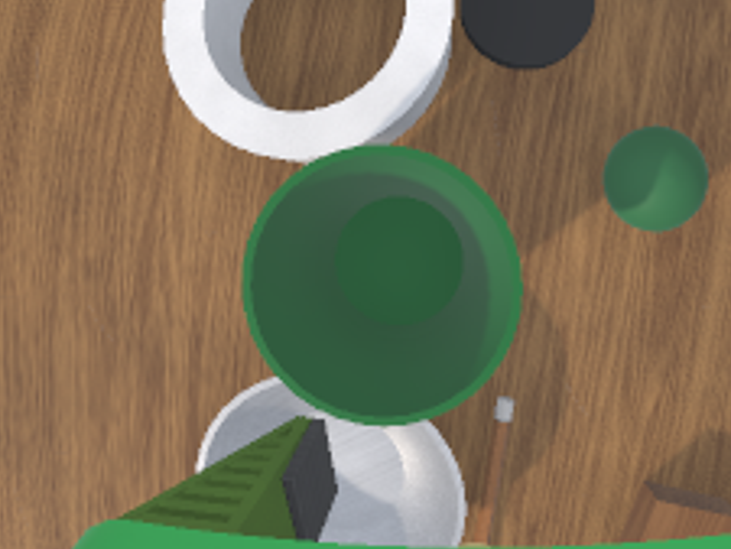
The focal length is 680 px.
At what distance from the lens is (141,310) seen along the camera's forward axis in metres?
0.30

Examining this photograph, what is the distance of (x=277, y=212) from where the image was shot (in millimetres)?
209

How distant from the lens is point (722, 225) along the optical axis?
0.27m

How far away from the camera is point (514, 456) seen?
0.29 metres

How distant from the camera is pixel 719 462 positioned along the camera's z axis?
11.08 inches

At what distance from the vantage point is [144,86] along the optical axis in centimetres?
29.2

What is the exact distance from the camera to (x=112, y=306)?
30.6 centimetres

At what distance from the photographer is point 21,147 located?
30.4 centimetres
